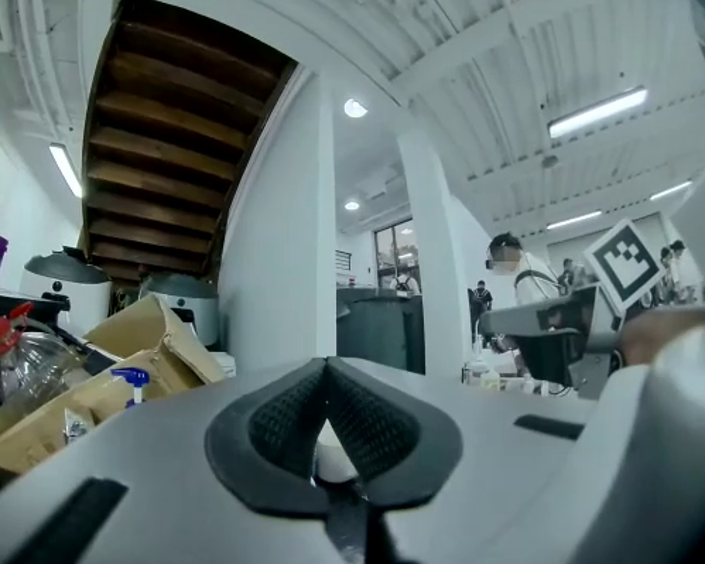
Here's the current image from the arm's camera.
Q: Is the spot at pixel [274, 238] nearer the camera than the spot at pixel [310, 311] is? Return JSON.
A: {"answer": false}
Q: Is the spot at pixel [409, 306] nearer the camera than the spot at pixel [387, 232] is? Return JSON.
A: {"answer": true}
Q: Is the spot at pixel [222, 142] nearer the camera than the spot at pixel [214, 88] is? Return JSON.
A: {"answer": false}
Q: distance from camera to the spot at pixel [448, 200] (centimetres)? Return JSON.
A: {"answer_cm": 140.3}
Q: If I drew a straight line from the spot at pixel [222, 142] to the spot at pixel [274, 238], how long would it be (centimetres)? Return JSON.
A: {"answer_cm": 89.1}
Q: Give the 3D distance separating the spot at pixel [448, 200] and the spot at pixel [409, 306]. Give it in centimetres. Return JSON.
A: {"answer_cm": 81.2}
